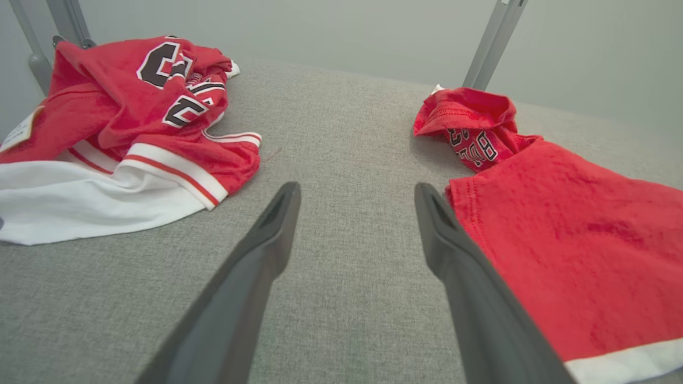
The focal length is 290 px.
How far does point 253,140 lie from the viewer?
23.7cm

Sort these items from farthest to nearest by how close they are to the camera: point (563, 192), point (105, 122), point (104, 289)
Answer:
point (563, 192)
point (105, 122)
point (104, 289)

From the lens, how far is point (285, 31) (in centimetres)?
65.9

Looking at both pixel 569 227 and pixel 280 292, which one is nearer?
pixel 280 292

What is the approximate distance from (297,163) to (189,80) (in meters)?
0.11

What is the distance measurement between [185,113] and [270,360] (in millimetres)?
160

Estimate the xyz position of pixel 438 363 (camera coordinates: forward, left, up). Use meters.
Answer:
(0.156, -0.053, -0.093)

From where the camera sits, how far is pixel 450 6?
608 mm

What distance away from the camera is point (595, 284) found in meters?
0.18

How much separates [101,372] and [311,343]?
101mm

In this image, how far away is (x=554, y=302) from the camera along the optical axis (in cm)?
17.9

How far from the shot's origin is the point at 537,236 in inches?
8.02

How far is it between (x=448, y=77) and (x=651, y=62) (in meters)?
0.53

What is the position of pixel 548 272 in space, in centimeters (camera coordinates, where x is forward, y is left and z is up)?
(19.0, -14.1, -5.6)

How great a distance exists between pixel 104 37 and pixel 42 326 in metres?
0.83

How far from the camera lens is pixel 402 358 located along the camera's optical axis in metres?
0.16

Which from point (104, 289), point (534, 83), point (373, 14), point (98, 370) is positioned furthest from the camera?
point (534, 83)

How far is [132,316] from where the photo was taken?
0.497ft

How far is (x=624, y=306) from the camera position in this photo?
171mm

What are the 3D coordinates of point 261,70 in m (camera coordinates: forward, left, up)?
(0.374, 0.107, 0.164)

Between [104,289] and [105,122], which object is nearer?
[104,289]

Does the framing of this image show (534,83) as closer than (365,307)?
No

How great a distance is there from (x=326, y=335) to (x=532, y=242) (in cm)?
15.9
